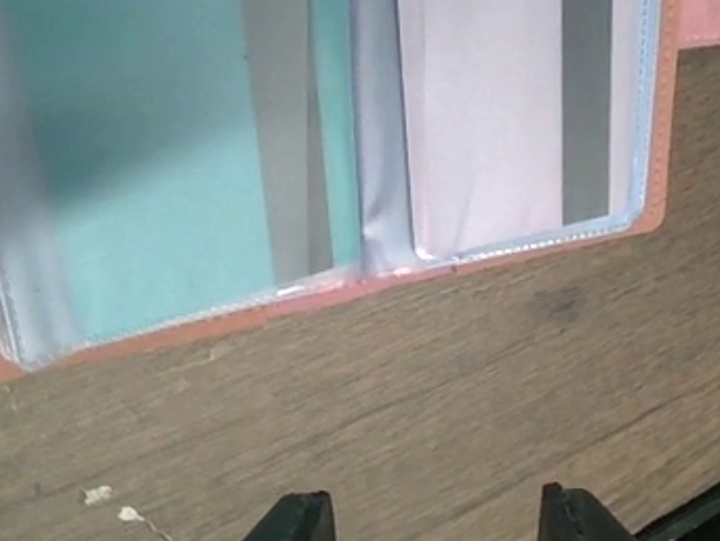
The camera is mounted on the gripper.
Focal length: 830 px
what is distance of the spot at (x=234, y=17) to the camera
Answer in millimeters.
134 millimeters
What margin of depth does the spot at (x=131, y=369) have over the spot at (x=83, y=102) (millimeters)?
35 millimeters
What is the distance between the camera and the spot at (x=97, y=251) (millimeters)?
137 millimeters
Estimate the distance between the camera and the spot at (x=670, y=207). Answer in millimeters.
204 millimeters
